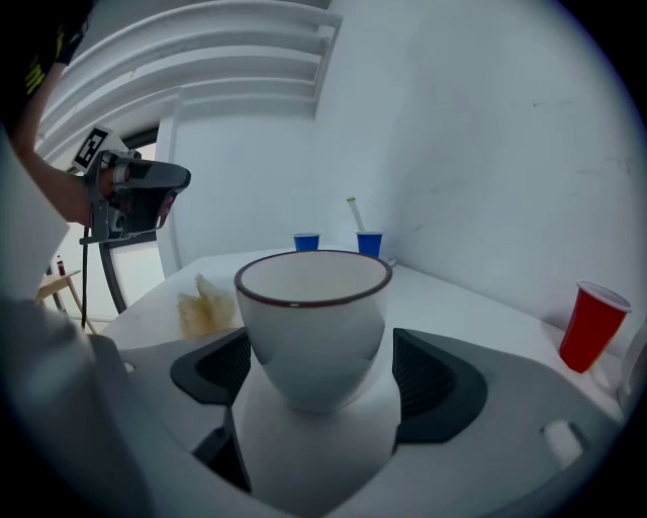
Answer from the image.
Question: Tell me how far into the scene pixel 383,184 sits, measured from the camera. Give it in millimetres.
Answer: Roughly 407 mm from the viewpoint.

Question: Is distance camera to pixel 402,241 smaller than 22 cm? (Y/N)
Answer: N

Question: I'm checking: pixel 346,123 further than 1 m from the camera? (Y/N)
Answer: N

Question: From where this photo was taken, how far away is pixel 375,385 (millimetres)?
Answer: Pixel 375,385 sits about 90 mm away.

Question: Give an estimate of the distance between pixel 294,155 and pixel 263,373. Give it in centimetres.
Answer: About 108.3 cm, straight-line.

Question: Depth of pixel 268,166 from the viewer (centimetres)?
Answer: The depth is 84.4 cm.

